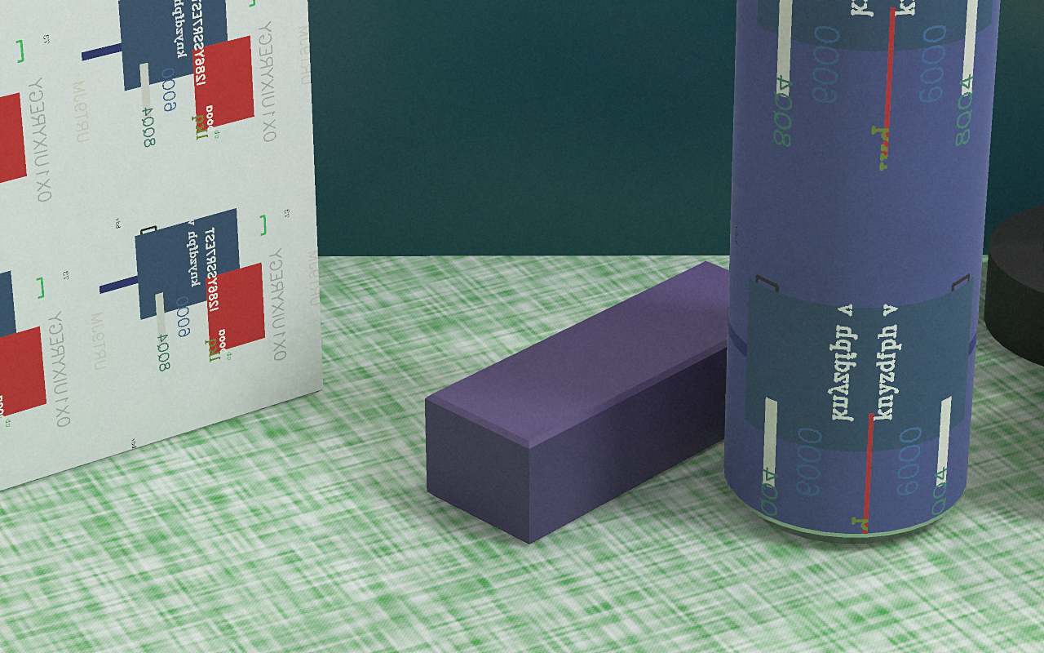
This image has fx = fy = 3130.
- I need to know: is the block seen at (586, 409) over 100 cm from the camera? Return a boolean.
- False
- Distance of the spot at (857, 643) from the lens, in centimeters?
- 63.5 cm.
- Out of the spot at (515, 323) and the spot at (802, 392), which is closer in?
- The spot at (802, 392).
